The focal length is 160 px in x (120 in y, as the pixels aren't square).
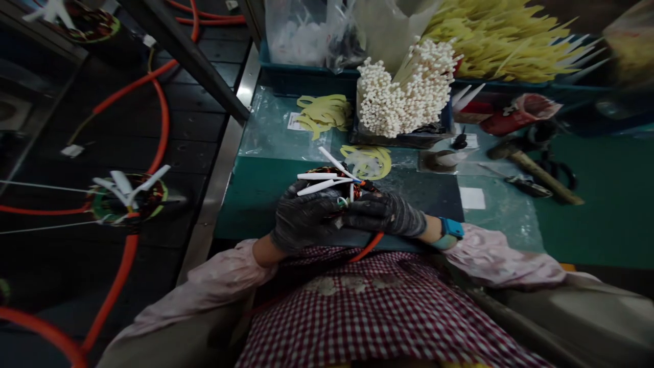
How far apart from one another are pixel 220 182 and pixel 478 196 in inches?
23.59

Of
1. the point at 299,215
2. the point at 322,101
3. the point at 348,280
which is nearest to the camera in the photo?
the point at 299,215

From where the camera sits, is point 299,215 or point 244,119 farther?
point 244,119

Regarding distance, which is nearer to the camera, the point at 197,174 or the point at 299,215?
the point at 299,215

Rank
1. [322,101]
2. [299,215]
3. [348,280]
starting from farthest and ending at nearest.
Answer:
1. [322,101]
2. [348,280]
3. [299,215]

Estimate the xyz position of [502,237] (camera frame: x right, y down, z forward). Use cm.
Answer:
(27.7, 10.9, 25.0)

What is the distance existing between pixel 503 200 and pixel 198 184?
2.201ft

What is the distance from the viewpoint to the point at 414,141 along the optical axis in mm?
357

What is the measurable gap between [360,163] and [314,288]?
310 millimetres

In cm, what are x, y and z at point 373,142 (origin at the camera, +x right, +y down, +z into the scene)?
(10.8, -12.6, 35.5)

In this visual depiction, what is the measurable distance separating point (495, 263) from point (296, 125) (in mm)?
479

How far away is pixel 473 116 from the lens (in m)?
0.37

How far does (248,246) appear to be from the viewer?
0.878 ft

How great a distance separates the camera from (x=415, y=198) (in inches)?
13.74

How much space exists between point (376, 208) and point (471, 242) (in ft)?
0.60

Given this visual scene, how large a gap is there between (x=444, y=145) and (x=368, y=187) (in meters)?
0.28

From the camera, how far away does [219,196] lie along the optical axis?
1.123 feet

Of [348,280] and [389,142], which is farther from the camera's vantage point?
[389,142]

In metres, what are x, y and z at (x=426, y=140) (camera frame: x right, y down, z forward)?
(0.225, -0.131, 0.353)

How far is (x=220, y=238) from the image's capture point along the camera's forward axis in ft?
1.08

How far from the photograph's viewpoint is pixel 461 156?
0.30 meters

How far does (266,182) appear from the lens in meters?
0.35

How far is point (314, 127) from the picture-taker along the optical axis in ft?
1.22
